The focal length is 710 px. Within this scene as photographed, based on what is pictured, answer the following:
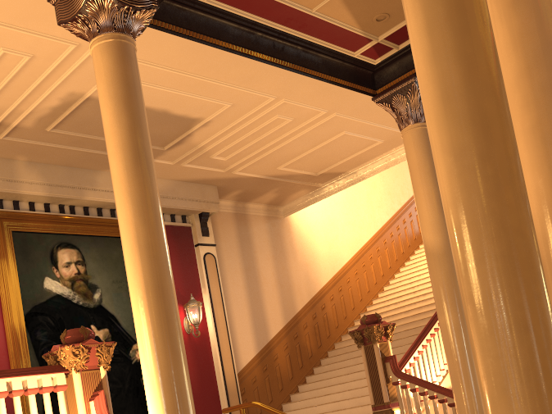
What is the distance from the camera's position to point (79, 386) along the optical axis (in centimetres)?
613

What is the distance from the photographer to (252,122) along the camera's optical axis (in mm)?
10471

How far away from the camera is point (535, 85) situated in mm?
3680

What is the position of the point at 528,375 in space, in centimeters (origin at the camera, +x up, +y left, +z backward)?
(-65, -100, -269)

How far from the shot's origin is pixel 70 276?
10575 mm

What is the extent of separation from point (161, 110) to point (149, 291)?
4560 millimetres

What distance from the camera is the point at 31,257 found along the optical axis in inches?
405

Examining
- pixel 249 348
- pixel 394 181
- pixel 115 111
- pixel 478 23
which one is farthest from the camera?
pixel 394 181

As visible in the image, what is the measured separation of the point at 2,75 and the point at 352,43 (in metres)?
3.84

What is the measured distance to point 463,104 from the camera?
302 centimetres

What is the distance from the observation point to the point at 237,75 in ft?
29.9

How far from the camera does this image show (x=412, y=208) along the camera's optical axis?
1793 centimetres

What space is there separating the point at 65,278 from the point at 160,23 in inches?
188

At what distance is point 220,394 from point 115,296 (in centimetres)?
243

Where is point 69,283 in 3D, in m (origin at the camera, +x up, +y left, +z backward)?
(-1.12, 3.00, -10.52)

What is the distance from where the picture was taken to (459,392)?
26.7 feet

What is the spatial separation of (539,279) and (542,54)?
1.38 meters

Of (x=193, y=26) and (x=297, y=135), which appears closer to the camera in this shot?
(x=193, y=26)

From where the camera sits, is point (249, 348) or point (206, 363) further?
point (249, 348)

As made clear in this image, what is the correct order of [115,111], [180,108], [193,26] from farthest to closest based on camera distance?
[180,108]
[193,26]
[115,111]

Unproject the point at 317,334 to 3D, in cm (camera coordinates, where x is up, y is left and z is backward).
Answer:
(-253, -85, -1408)

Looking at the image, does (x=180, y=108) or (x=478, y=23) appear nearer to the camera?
(x=478, y=23)

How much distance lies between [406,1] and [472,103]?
59cm
